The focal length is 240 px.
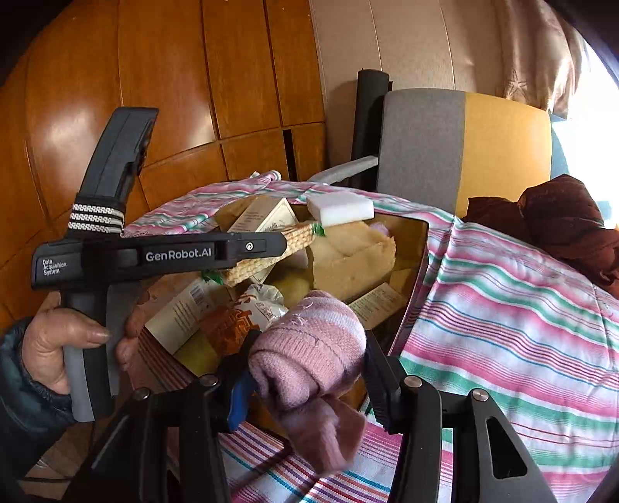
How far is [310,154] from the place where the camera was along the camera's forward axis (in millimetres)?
1290

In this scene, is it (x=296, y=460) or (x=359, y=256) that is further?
(x=359, y=256)

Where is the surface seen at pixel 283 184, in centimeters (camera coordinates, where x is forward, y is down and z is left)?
(63.5, -24.4, 6.9)

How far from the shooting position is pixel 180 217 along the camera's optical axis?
0.55 meters

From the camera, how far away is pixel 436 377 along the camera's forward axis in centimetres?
15.7

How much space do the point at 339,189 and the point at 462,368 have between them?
48.5 centimetres

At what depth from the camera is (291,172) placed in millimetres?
1247

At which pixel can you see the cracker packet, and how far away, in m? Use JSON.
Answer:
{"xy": [298, 239], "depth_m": 0.202}

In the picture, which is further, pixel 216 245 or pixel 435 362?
pixel 435 362

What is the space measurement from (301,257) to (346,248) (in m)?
0.04

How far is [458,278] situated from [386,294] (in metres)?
0.13

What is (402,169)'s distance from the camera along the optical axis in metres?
0.89

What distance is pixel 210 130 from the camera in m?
0.81

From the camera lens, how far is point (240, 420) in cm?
7.0

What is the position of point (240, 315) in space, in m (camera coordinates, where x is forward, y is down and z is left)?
(0.157, 0.030, 0.046)

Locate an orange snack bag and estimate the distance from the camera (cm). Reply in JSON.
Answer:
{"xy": [231, 321], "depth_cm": 15.4}

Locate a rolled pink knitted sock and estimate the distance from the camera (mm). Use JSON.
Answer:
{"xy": [309, 348], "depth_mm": 86}

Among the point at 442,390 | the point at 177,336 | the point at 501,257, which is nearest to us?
the point at 442,390

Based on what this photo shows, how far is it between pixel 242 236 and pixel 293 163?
121.6cm

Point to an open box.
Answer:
(419, 247)

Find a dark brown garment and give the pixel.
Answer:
(560, 220)

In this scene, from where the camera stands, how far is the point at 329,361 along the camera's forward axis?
0.282ft
